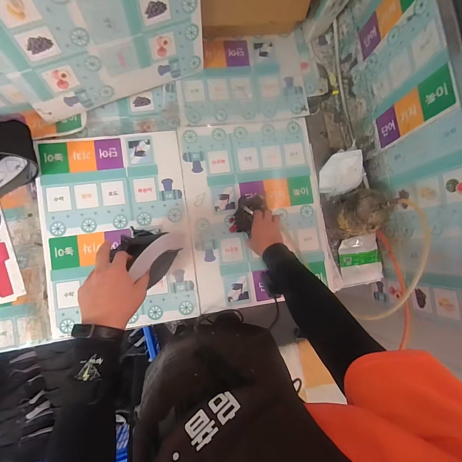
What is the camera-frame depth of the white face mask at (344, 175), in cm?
78.0
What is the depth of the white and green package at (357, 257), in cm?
79.8
